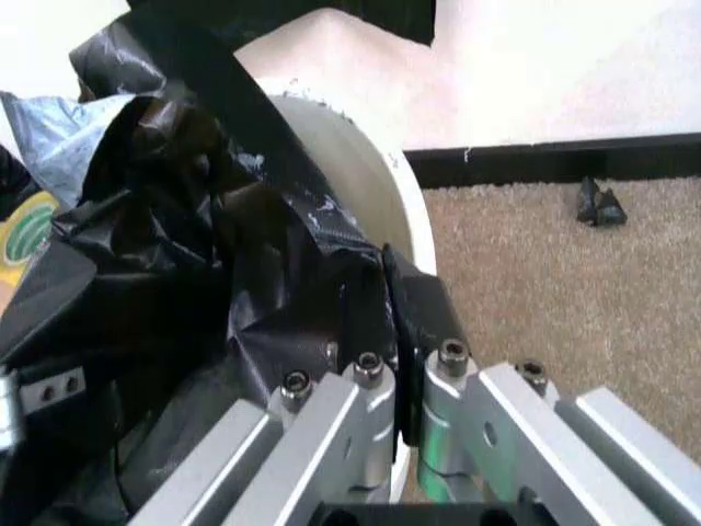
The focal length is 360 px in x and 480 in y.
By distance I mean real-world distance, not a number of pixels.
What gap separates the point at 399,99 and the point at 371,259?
1.147 ft

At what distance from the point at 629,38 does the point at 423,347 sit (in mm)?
399

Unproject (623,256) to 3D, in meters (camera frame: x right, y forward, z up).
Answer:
(0.331, 0.420, 0.007)

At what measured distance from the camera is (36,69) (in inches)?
19.41

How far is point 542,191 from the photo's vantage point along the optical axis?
47.4 centimetres

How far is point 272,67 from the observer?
0.433 meters

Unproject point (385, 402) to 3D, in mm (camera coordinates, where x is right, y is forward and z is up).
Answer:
(9, 86, -25)

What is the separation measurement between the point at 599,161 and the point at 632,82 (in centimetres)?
8.5

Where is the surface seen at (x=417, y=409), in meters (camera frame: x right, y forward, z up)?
(0.019, 0.096, -0.029)

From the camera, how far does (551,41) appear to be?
0.356 metres

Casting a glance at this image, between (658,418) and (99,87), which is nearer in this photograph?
(99,87)

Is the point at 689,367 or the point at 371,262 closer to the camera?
the point at 371,262

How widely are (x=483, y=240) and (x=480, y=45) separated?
0.597ft

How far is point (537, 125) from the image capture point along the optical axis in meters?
0.426

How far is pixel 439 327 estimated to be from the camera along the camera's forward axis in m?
0.099

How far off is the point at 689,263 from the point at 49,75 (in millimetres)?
834

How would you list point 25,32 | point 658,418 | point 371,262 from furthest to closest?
point 25,32, point 658,418, point 371,262

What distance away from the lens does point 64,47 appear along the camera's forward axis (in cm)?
46.1

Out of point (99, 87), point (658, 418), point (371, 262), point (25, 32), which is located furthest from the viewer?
point (25, 32)

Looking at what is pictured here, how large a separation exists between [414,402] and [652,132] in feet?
1.567

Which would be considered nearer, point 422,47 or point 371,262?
point 371,262

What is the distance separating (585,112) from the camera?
0.403 meters

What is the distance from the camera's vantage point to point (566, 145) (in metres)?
0.439
